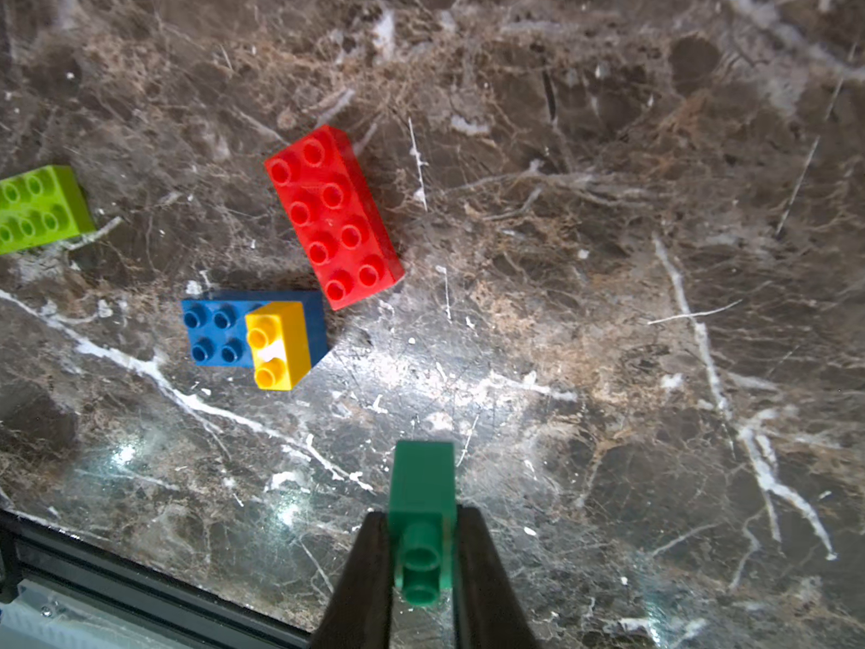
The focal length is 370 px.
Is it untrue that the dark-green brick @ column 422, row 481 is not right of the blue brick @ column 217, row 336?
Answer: yes
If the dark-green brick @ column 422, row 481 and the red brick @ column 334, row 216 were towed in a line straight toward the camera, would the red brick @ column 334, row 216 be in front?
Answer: no
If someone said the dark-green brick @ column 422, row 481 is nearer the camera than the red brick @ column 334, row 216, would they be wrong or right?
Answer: right
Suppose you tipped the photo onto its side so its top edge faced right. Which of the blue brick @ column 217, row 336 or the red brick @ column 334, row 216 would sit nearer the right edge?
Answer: the red brick
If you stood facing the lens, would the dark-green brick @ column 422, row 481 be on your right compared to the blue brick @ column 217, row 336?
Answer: no
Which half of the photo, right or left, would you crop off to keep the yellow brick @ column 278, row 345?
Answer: right
